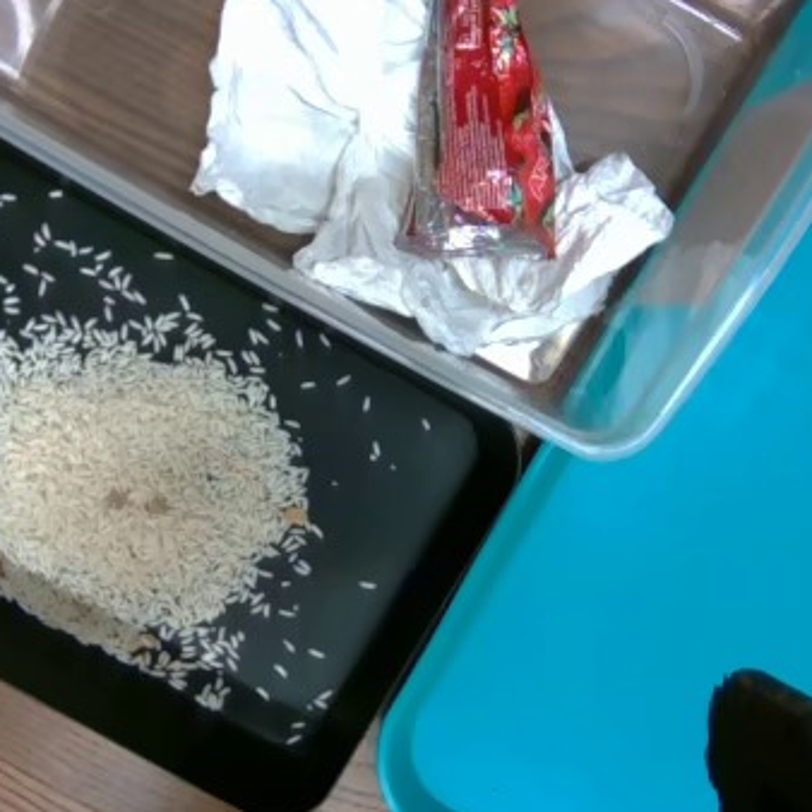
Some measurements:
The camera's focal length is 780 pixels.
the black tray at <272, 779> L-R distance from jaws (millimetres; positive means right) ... -29
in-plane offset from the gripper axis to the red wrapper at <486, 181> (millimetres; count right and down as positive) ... (48, -31)
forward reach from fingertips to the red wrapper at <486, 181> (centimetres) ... 19.6
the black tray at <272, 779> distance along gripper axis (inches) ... 6.2
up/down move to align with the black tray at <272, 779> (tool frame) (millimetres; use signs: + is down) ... 206
